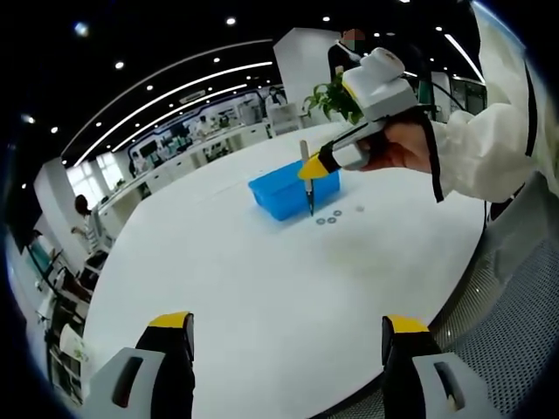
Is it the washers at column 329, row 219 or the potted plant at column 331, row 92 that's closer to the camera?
The washers, it seems.
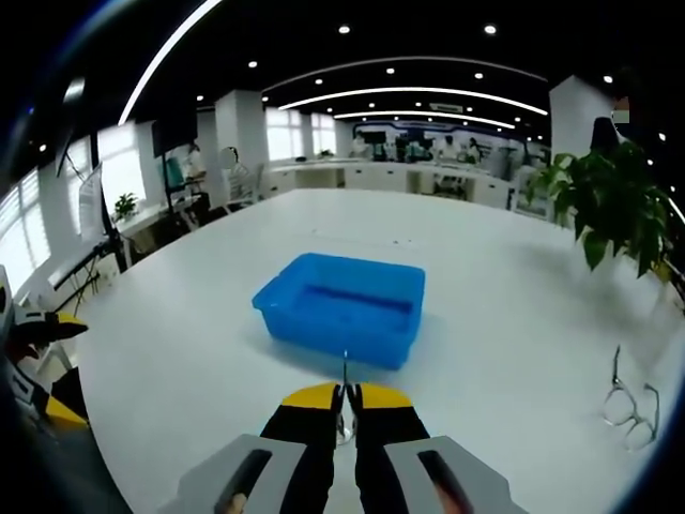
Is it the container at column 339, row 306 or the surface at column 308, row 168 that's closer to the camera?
The container at column 339, row 306, it seems.
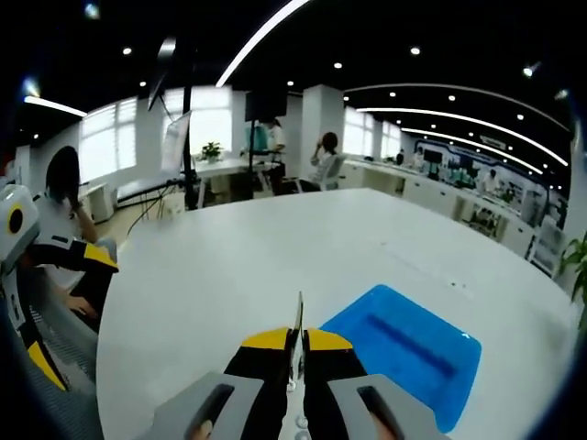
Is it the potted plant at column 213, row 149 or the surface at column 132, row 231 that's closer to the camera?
The surface at column 132, row 231, it seems.
